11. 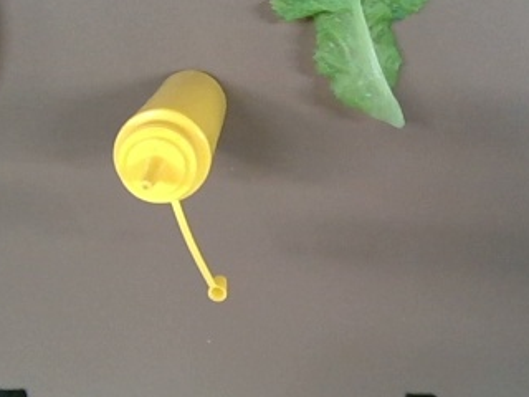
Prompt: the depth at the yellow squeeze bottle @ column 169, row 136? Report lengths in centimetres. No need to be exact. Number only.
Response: 30

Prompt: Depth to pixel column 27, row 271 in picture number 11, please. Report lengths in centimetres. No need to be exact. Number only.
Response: 49

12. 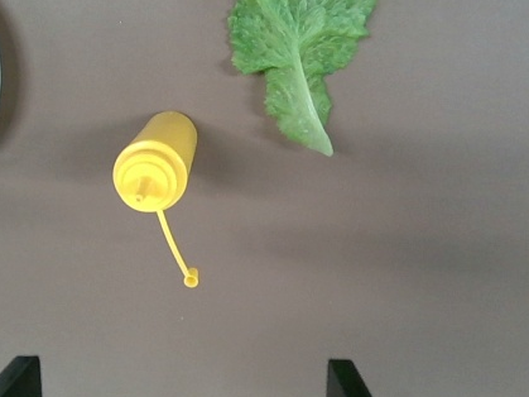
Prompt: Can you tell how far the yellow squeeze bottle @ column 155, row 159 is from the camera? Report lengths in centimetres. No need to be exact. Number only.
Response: 30

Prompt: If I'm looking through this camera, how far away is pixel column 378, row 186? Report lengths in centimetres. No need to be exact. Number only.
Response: 47

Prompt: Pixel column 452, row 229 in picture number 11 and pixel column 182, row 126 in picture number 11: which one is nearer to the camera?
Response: pixel column 182, row 126 in picture number 11

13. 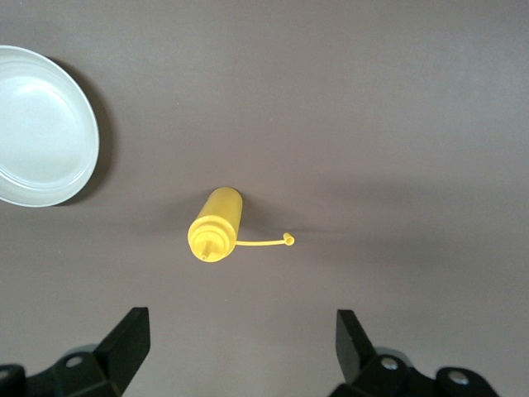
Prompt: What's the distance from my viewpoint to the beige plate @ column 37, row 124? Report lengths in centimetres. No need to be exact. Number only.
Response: 42

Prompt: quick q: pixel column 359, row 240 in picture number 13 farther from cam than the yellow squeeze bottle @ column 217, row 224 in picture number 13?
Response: Yes.

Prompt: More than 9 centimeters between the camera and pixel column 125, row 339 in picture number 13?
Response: Yes.

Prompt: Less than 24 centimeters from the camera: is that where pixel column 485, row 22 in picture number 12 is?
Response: No.

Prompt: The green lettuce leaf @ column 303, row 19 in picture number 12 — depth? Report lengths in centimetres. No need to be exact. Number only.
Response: 40

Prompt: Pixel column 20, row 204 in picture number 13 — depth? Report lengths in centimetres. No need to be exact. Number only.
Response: 43

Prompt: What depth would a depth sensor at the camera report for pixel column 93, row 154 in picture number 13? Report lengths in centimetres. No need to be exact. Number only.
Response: 41

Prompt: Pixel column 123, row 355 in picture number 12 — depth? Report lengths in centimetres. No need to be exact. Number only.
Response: 51

